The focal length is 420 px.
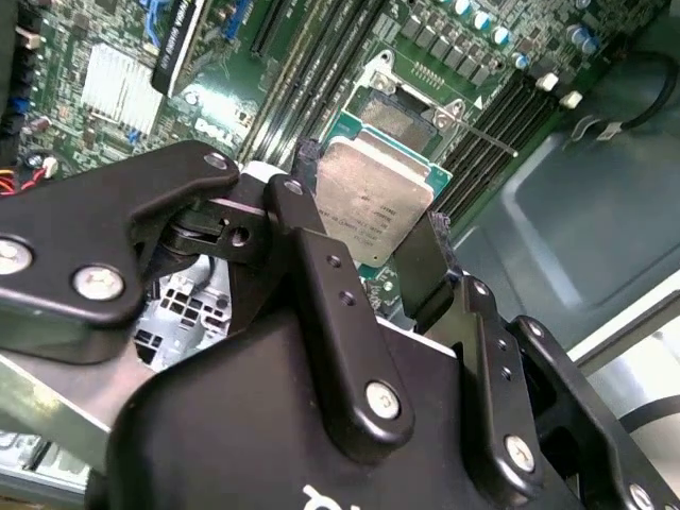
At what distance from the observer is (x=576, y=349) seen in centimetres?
18.1

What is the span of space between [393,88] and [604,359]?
0.611 feet

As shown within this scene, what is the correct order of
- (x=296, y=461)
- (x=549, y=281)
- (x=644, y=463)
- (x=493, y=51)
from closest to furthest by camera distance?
1. (x=296, y=461)
2. (x=644, y=463)
3. (x=549, y=281)
4. (x=493, y=51)

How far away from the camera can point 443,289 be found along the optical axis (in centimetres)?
13.0

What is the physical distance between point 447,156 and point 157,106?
0.192 metres

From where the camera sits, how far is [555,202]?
0.829 feet

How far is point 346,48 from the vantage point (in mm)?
249

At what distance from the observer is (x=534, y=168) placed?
0.935ft

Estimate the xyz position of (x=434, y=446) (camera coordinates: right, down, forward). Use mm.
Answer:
(17, 33, 72)

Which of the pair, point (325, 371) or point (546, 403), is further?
point (546, 403)

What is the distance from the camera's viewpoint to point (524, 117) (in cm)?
26.8

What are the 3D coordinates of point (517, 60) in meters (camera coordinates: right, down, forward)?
(0.105, -0.113, 0.244)

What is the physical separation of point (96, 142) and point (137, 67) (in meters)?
0.067

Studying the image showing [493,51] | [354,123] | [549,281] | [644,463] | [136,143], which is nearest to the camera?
[644,463]

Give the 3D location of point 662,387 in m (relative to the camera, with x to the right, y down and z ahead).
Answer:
(0.287, 0.118, 0.367)

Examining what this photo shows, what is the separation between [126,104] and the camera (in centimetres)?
26.6

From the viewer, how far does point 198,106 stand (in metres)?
0.272

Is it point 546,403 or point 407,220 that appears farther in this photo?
point 407,220

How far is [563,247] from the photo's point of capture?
229mm

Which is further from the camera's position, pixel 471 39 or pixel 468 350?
pixel 471 39

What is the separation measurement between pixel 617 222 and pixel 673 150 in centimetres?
4.0

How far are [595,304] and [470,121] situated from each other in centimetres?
14.3

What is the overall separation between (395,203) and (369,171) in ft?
0.052
